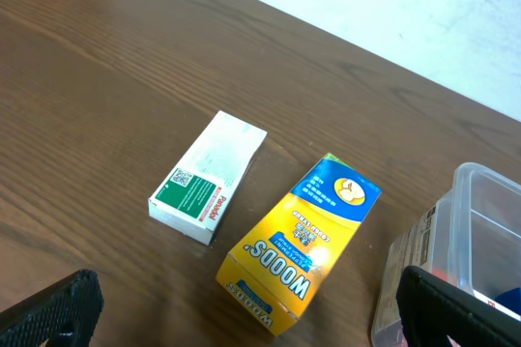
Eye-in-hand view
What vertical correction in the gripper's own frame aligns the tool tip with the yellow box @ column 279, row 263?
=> 6.5 cm down
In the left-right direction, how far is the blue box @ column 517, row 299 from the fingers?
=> 20.6 cm right
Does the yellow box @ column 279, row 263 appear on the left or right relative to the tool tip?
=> right
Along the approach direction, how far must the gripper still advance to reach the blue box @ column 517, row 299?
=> 9.7 cm
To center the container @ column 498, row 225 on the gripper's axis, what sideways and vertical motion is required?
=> 18.9 cm right, then 6.3 cm down
